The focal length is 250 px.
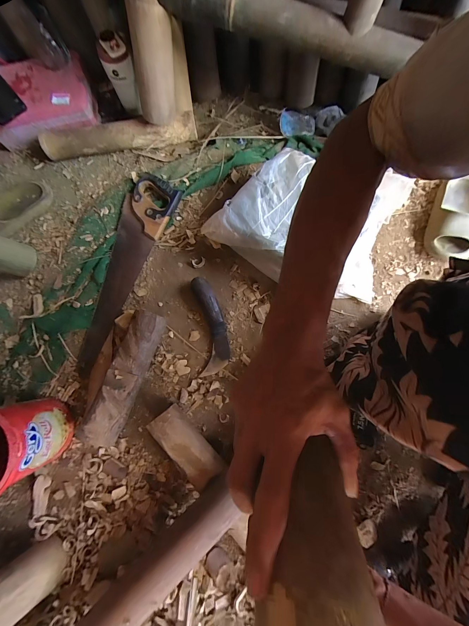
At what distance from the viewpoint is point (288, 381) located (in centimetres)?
19.7

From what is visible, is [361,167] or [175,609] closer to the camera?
[361,167]

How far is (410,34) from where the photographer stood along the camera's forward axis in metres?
0.456

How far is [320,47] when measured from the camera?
45.3 centimetres

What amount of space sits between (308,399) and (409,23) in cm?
69.7

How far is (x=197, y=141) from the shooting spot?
26.75 inches

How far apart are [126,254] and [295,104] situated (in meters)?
0.649

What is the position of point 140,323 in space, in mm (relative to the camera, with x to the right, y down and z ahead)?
(-197, 22, 530)

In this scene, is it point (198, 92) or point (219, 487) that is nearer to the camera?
point (219, 487)

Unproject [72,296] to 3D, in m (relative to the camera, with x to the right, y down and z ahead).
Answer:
(-0.378, -0.039, 0.590)

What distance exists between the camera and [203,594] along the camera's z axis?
455 mm

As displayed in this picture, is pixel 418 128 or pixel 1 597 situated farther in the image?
pixel 1 597

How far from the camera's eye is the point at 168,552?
0.406 metres

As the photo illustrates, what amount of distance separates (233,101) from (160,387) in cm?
77.7

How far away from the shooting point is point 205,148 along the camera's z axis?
0.658m

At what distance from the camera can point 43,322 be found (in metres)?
0.567

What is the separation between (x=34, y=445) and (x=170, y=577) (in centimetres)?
30.7

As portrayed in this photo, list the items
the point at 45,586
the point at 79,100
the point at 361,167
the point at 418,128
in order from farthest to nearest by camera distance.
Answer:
the point at 79,100 > the point at 45,586 > the point at 361,167 > the point at 418,128

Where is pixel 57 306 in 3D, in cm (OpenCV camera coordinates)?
(-40.9, -1.4, 58.5)

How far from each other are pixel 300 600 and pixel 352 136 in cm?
34.1

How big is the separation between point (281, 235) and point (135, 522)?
62.4 cm

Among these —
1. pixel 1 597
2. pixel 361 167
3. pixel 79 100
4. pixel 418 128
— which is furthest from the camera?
pixel 79 100

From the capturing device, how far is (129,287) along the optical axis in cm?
61.1
